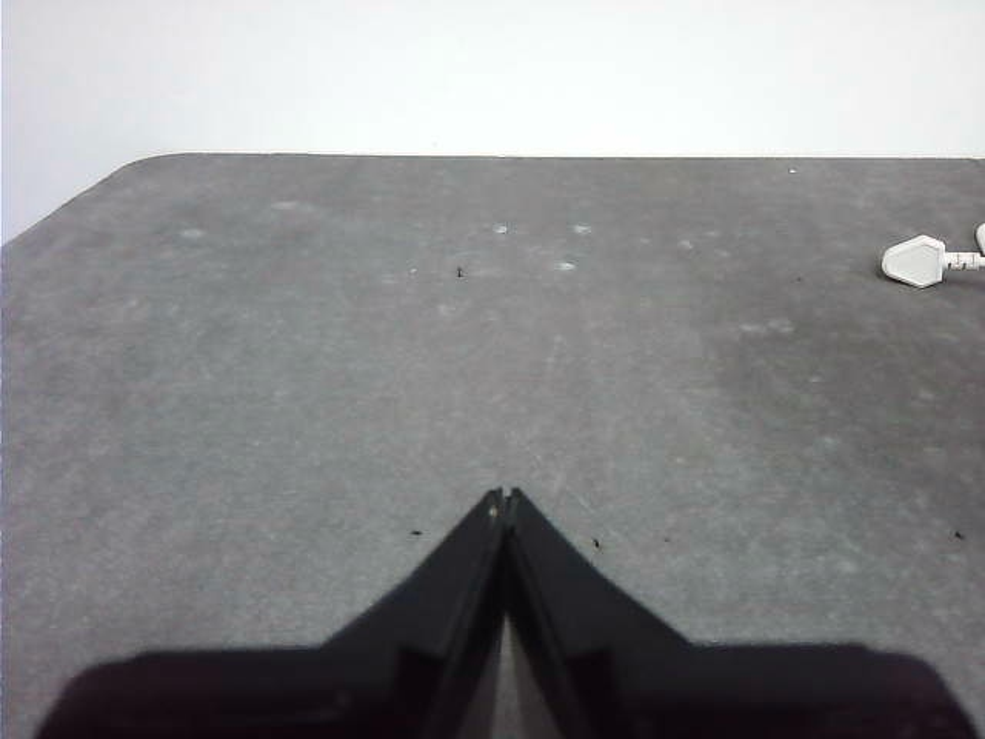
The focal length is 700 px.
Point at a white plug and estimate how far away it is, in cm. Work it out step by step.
Position in the image: (919, 259)
Edges: (930, 236), (938, 282)
Size in pixels = sqrt((938 - 930)^2 + (282 - 236)^2) = 47 px
Actual size: about 3.0 cm
Depth = focal length * actual size / size in pixels = 700 * 3.0 / 47 = 44.7 cm
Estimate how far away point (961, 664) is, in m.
0.23
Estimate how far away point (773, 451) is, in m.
0.32
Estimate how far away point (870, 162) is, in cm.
69.6
